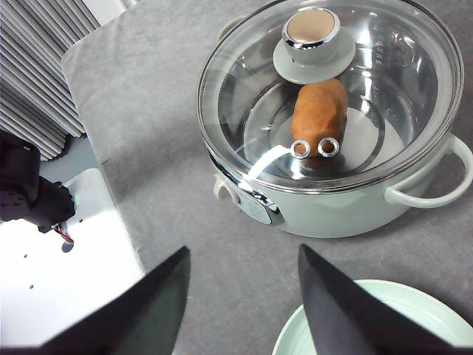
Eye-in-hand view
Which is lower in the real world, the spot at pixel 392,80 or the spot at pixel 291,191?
The spot at pixel 392,80
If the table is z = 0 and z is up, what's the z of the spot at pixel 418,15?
13.6 centimeters
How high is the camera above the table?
38.5 centimeters
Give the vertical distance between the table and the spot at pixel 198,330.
0.0 centimeters
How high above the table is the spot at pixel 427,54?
11.9 centimeters
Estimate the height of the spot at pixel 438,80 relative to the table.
12.1 centimeters
